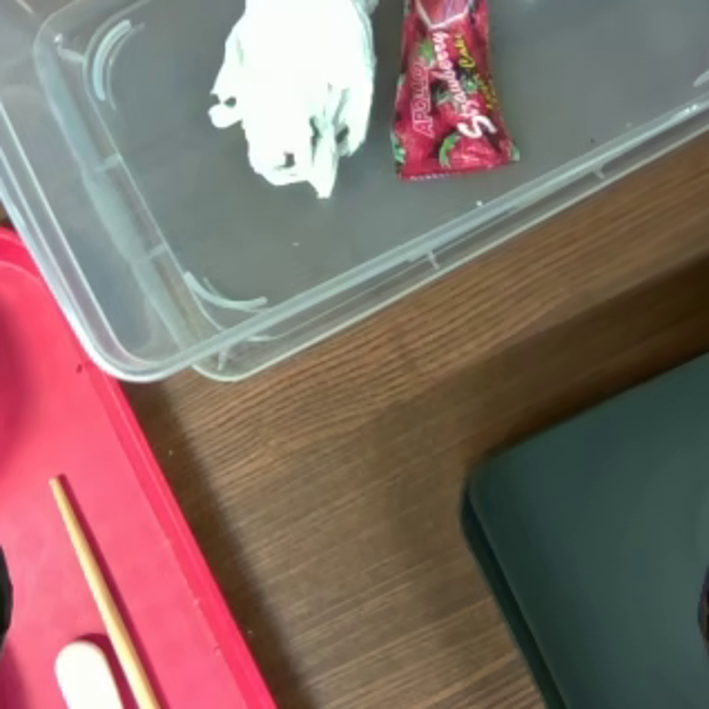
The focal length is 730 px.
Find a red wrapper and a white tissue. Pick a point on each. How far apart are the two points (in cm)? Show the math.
Red wrapper: at (453, 141), depth ≈ 31.0 cm
White tissue: at (299, 54), depth ≈ 30.1 cm
Gap across the image ≈ 7.4 cm
Depth gap = 31.0 - 30.1 = 0.9 cm
Straight-line distance = sqrt(gap across the image^2 + depth gap^2) = sqrt(7.4^2 + 0.9^2) = 7.5 cm
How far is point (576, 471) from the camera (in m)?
0.318
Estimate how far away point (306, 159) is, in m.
0.309
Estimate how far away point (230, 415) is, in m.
0.324
